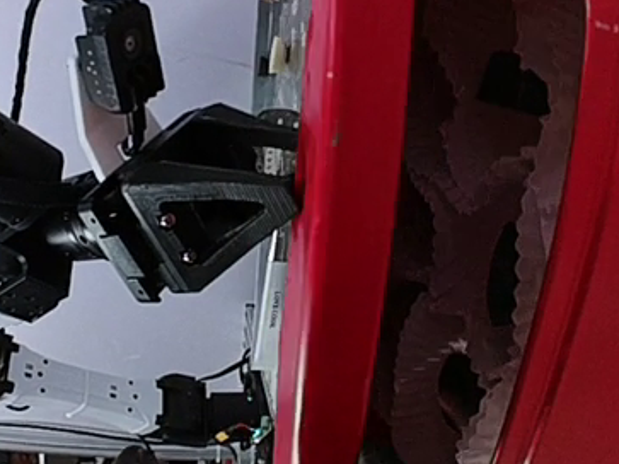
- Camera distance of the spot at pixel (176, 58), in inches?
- 29.8 in, roughly.
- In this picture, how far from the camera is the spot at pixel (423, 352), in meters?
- Roughly 0.224 m.
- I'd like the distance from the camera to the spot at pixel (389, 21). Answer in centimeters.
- Maybe 8.1 cm.
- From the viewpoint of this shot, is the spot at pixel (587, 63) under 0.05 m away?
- No
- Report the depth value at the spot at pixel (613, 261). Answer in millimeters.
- Looks like 91 mm.
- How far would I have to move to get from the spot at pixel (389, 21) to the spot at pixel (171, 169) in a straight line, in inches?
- Approximately 7.4 in.
